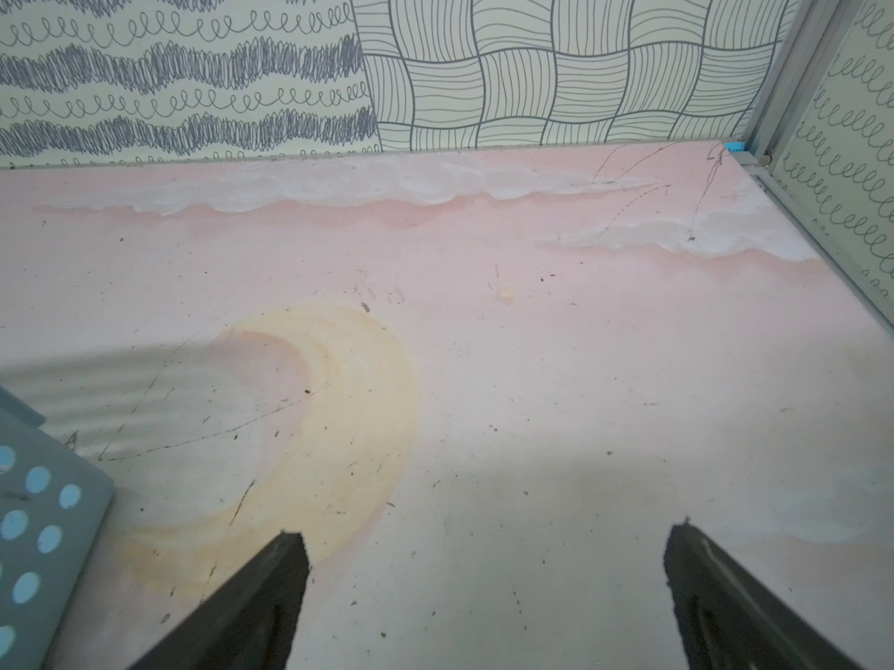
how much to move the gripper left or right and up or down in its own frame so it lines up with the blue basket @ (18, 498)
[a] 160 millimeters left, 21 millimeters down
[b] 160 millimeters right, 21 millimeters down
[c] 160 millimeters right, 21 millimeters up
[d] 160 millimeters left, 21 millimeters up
a
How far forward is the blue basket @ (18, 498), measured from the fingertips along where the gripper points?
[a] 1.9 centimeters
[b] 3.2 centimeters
b
